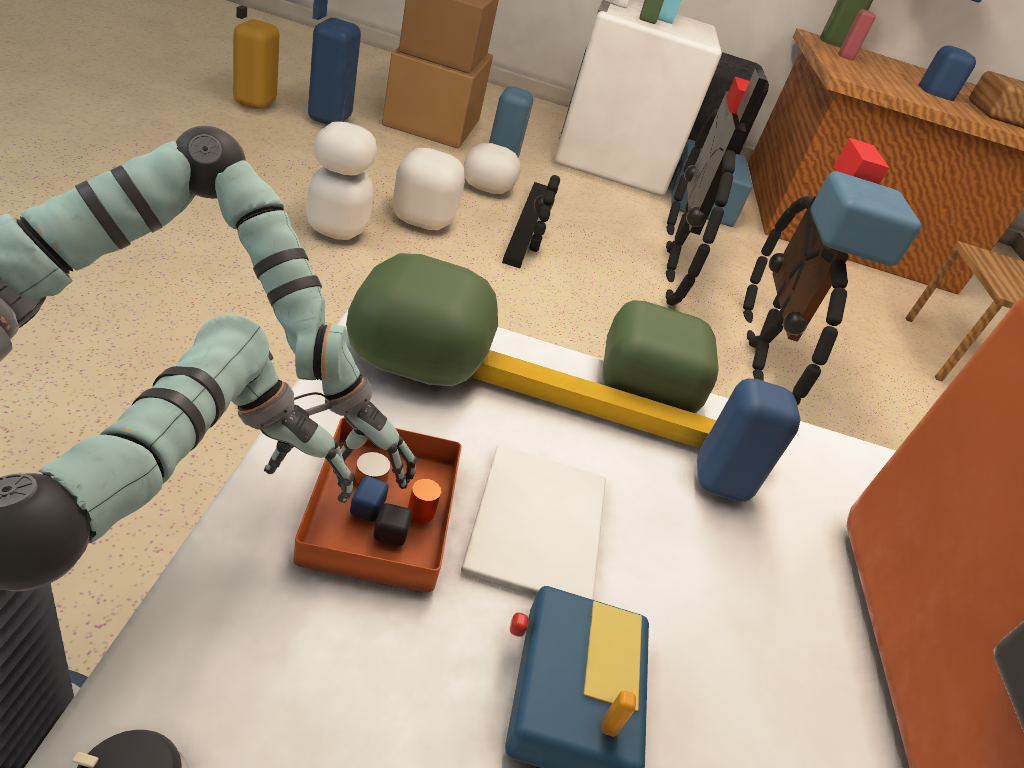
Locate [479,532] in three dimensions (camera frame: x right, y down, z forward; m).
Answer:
(-0.050, 0.227, 1.105)

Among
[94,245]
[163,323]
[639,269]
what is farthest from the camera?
[639,269]

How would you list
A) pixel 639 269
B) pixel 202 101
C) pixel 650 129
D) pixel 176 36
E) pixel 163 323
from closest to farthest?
pixel 163 323, pixel 639 269, pixel 202 101, pixel 650 129, pixel 176 36

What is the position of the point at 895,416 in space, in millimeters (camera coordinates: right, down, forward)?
(1675, 142, 3163)

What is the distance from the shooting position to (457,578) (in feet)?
3.443

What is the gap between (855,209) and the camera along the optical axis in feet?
7.895

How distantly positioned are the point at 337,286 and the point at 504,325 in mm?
686

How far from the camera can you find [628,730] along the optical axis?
0.863 metres

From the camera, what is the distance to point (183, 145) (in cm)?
90.8

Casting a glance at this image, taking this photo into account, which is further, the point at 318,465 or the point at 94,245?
the point at 318,465

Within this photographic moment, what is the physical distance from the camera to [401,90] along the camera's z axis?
4129 millimetres

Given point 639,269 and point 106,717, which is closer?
point 106,717

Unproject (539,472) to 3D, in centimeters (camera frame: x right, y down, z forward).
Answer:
(4.7, 15.1, 123.7)

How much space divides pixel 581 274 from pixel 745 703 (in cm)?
263.8

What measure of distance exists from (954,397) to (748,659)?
19.87 inches

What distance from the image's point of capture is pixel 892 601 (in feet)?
3.601

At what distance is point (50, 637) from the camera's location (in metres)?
1.022

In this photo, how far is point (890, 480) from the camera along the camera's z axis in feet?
3.943

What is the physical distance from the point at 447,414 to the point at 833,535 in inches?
28.99

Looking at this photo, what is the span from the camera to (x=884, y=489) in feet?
3.974

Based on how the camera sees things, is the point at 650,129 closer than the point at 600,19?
No

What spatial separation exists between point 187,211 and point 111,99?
3.821 ft

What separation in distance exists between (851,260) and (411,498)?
4.107 m
